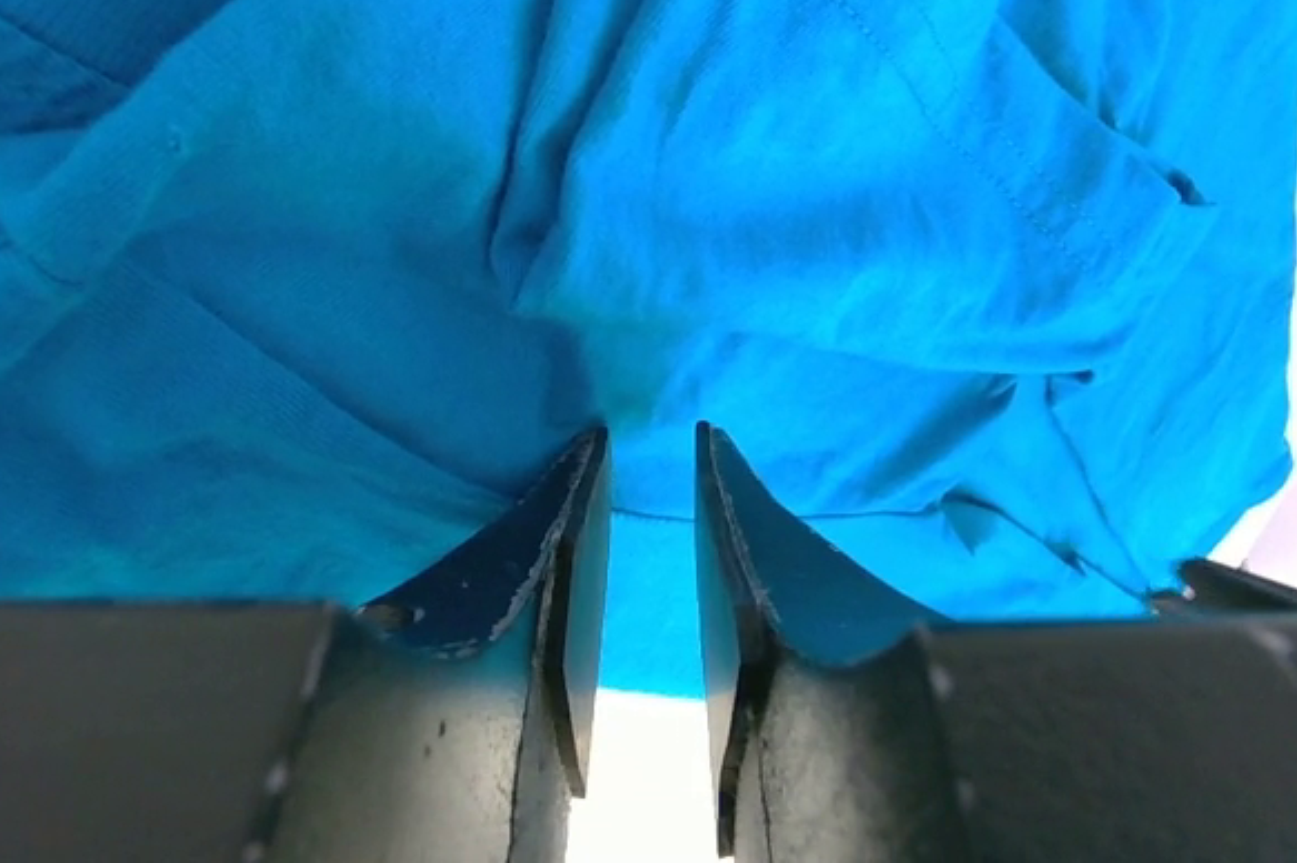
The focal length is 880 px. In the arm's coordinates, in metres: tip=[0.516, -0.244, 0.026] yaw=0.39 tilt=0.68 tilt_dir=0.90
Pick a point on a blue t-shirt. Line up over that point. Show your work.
Blue t-shirt: at (392, 141)
Going straight down, the gripper lands at: (643, 440)
Offset right in the image: about -0.038 m
Offset up in the image: about 0.065 m
Image right, in the arm's axes = (cos(yaw), sin(yaw)) = (cos(0.39), sin(0.39)) = (0.925, 0.380)
Image up, in the arm's axes = (-sin(yaw), cos(yaw)) = (-0.380, 0.925)
Move = offset right * image right + offset up * image up = -0.038 * (0.925, 0.380) + 0.065 * (-0.380, 0.925) = (-0.060, 0.046) m
Target = tip + move = (0.516, -0.244) + (-0.060, 0.046) = (0.456, -0.198) m
Length of the move = sqrt((-0.060)^2 + 0.046^2) = 0.076 m
Already lined up (within 0.02 m)? 0.076 >= 0.02, so no
